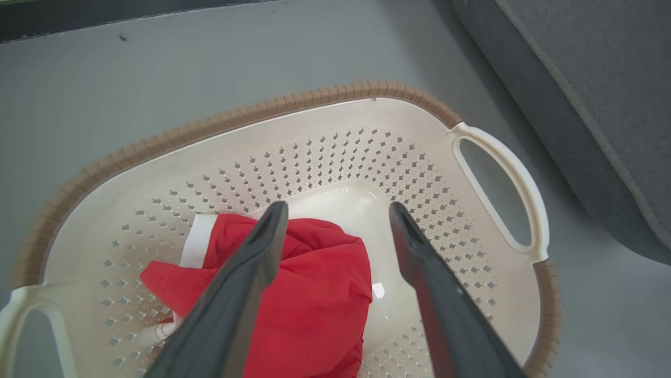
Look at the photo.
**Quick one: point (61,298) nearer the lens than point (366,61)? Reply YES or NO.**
YES.

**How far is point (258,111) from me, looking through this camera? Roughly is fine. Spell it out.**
Nineteen centimetres.

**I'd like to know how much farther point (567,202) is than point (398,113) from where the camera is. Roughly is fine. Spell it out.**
Nineteen centimetres.

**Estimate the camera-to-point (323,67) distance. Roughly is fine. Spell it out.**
Thirty-seven centimetres.

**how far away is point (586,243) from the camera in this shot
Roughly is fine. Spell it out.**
Forty centimetres.

